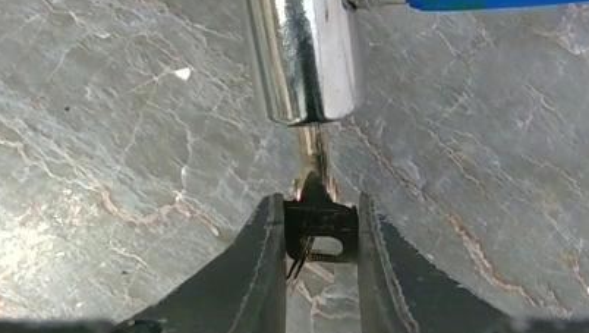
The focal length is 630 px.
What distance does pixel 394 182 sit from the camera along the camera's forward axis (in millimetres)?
202

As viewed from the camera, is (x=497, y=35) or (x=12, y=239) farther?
(x=497, y=35)

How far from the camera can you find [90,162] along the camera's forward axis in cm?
19.8

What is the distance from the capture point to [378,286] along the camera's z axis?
0.092 metres

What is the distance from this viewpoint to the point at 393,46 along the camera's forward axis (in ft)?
0.696

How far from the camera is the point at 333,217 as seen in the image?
0.139m

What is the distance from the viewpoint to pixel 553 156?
0.679ft

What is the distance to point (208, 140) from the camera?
0.202 meters

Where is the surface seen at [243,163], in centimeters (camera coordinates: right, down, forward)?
(-1.5, -0.1, 20.1)

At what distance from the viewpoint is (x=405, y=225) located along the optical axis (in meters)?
0.199

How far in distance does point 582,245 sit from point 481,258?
0.113ft

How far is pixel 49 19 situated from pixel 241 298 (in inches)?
6.08

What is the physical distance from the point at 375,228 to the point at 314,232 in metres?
0.026

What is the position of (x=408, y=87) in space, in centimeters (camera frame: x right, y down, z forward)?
(3.8, -2.7, 20.9)

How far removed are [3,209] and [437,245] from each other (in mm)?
132
